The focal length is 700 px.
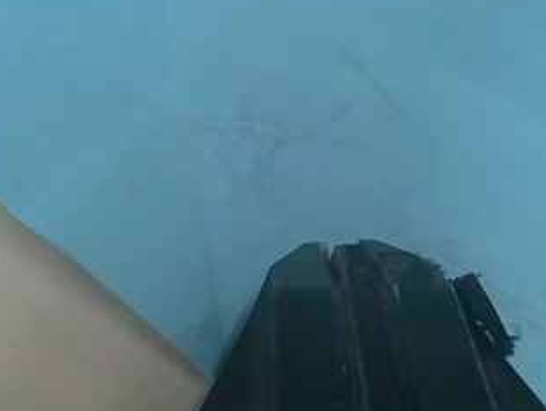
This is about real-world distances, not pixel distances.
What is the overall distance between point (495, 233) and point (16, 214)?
2.64 inches

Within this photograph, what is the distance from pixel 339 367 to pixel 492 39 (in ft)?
0.237

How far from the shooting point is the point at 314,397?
0.198 feet

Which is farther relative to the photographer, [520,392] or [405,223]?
[405,223]

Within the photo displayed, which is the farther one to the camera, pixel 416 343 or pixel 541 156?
pixel 541 156

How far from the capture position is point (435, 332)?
0.068 meters

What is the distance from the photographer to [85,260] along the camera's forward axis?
0.308ft

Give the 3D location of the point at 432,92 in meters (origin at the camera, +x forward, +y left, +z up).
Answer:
(0.109, -0.025, 0.018)

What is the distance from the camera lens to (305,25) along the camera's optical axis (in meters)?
0.115

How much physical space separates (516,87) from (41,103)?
0.073 metres

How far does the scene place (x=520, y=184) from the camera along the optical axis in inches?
3.95

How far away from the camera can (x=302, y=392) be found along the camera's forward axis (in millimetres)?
61

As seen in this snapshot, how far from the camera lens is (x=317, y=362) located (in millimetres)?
63

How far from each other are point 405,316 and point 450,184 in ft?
0.122

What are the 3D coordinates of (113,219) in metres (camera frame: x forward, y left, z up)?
(0.096, 0.022, -0.002)

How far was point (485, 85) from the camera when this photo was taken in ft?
0.358

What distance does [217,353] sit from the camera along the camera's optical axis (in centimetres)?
8.9

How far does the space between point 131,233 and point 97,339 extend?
0.015 meters

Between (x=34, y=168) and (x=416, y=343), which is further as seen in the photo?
(x=34, y=168)

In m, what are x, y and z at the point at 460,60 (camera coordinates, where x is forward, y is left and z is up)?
(0.112, -0.030, 0.023)
